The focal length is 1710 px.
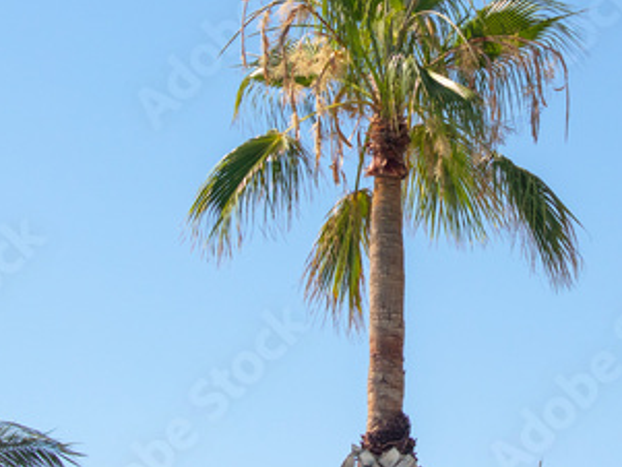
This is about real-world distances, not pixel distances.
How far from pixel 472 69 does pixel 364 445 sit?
11.5 ft

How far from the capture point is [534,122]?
1510 cm

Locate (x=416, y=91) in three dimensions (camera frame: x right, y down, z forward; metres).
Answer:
(0.91, -1.22, 14.76)

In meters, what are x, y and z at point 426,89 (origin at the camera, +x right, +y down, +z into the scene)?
(0.99, -1.22, 14.61)

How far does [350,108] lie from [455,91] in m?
1.24

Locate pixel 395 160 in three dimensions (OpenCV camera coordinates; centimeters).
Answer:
(75, -65, 1515)

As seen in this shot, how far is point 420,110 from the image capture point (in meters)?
15.0

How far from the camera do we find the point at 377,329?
48.1ft

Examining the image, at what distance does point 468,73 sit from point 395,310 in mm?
2252

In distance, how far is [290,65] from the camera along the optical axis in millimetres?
15210

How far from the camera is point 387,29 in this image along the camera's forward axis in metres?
15.0

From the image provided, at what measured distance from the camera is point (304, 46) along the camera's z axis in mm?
15579

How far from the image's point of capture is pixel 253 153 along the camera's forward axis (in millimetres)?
15984

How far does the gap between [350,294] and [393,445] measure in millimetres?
2366

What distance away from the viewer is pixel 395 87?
579 inches

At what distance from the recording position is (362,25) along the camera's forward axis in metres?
15.2

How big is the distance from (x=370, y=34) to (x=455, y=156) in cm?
133

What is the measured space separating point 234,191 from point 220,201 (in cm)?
17
